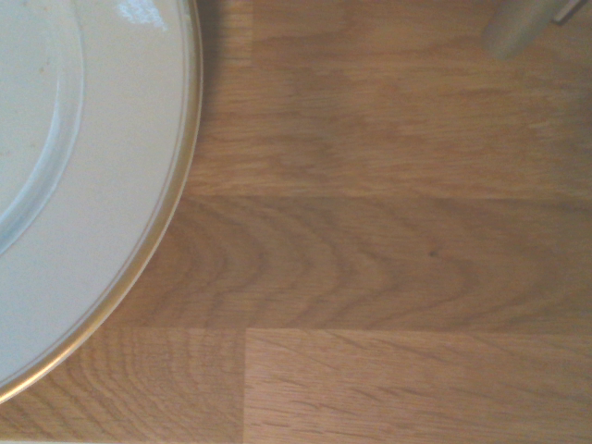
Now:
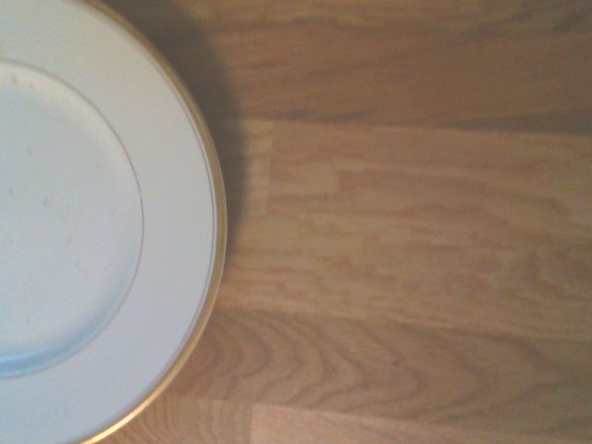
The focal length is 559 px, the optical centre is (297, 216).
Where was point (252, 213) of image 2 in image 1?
[232, 66]
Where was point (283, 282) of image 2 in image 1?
[278, 156]
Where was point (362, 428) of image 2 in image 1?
[395, 347]
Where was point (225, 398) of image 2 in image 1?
[204, 325]
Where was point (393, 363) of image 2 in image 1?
[430, 253]
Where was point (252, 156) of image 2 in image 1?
out of view
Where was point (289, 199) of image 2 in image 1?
[280, 44]
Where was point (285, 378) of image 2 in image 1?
[287, 288]
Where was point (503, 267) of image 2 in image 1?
[559, 113]
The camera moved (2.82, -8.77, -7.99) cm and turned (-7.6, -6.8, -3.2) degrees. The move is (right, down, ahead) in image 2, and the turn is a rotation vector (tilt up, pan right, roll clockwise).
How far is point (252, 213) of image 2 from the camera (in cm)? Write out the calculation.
In image 1: (232, 66)
Lens distortion: small
With the camera's turn undone = (232, 66) rotated by (7.6, 6.8, 3.2) degrees = (308, -17)
Shift in y = -17 − 213 = -230 px
Pixels from centre = -17 − 216 = -233 px
Depth = (focal length × move down − pixels from centre × move ahead) / shift = (559 × (-8.77) − (-233) × (-7.99)) / (-230) = (-4902.43 − 1861.67) / (-230) = -6764.1 / (-230) = 29.4 cm
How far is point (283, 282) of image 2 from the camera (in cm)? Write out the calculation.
In image 1: (278, 156)
Lens distortion: small
With the camera's turn undone = (278, 156) rotated by (7.6, 6.8, 3.2) degrees = (350, 80)
Shift in y = 80 − 282 = -202 px
Pixels from centre = 80 − 216 = -136 px
Depth = (focal length × move down − pixels from centre × move ahead) / shift = (559 × (-8.77) − (-136) × (-7.99)) / (-202) = (-4902.43 − 1086.64) / (-202) = -5989.07 / (-202) = 29.6 cm
